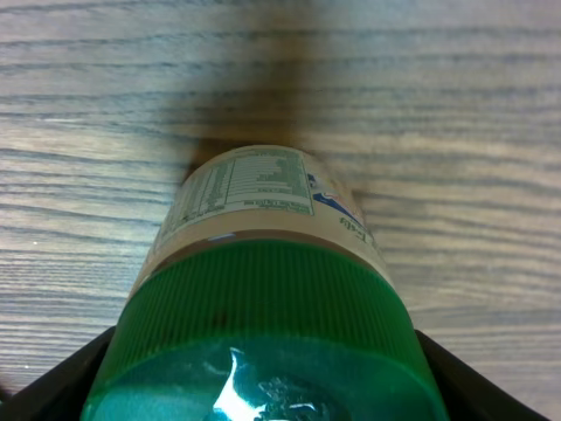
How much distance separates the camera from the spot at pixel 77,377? 67 millimeters
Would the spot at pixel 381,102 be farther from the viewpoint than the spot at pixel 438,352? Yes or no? Yes
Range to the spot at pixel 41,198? 132 millimeters
